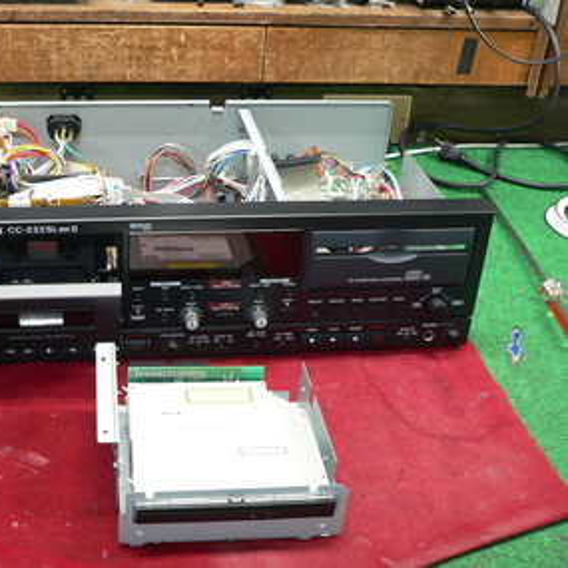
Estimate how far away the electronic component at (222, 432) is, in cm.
64.2
